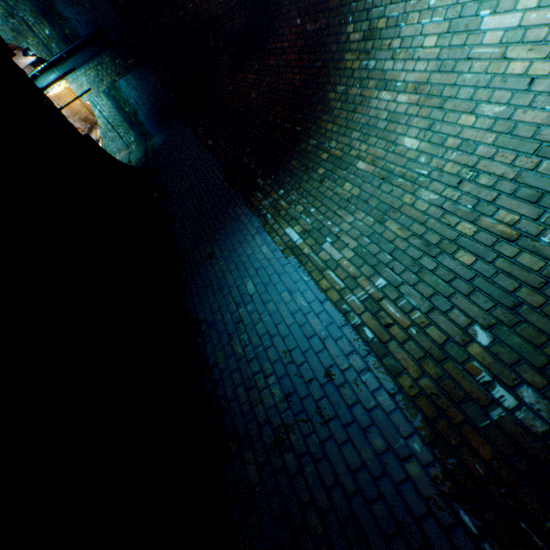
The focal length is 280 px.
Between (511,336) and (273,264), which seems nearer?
(511,336)

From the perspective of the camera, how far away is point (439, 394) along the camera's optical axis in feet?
5.55

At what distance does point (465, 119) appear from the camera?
2.31m

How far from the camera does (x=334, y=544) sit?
4.91 feet

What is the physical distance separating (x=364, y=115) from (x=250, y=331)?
287cm

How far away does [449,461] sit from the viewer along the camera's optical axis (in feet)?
4.91

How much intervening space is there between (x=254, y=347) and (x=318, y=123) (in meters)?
3.39

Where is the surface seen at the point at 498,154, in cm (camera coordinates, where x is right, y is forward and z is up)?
(169, 208, 91)

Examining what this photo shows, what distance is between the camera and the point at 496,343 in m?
1.69

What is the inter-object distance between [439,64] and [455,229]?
1.62 meters

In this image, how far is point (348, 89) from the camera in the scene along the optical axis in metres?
3.61

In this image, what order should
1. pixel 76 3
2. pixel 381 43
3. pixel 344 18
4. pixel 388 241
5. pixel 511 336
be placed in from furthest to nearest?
pixel 76 3 > pixel 344 18 > pixel 381 43 > pixel 388 241 > pixel 511 336

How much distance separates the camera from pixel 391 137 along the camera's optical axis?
2930 millimetres

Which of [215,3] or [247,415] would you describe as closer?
[247,415]

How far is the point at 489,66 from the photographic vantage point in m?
2.17

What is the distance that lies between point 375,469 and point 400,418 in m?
0.33

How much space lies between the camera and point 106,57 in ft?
30.4

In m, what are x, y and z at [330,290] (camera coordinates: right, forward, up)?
(0.51, 2.54, -0.14)

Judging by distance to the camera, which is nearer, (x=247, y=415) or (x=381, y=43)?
(x=247, y=415)

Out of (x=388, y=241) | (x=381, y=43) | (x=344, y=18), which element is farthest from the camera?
(x=344, y=18)

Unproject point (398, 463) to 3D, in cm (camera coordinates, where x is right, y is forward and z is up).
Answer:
(71, 159, -109)

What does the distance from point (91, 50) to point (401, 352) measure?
12254 millimetres

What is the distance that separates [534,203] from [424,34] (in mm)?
2004
